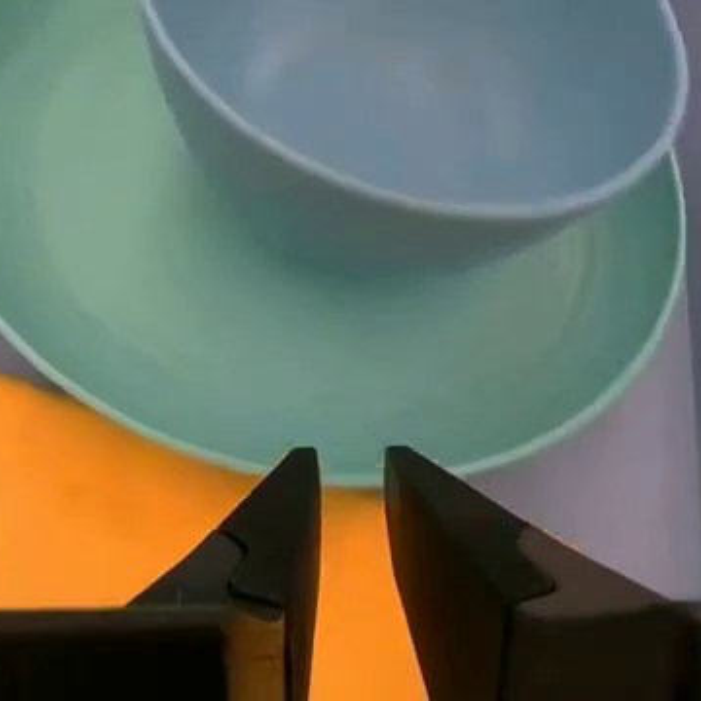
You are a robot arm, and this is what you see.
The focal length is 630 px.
[request] Robot, how far forward along the tool axis is the blue bowl at 419,127 from your fingertips (inches)? Roughly is fine. Just the number.
[reply] 6
[request] If I want the fingers aimed exactly at the blue bowl at 419,127, how do I shift them without going forward (inches)? Roughly is fine.
[reply] 1 right, then 2 up
